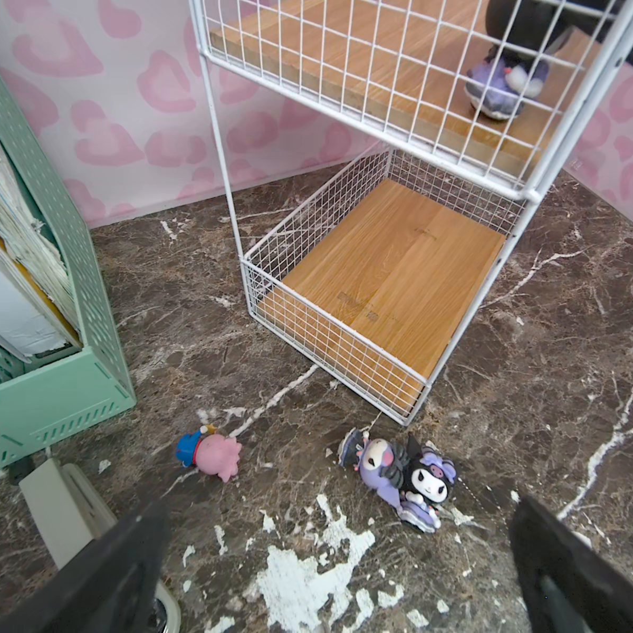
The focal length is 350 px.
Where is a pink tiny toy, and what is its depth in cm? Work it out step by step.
Pixel: (208, 451)
Endpoints: (180, 438), (238, 461)
Size in the image = √((238 − 180)² + (461 − 438)²) = 62 px
True size ≈ 5.0 cm
Distance = focal length × true size ÷ size in the image = 350 × 5.0 ÷ 62 = 28.2 cm
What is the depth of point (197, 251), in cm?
43.8
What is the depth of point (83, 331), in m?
0.264
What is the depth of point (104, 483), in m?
0.291
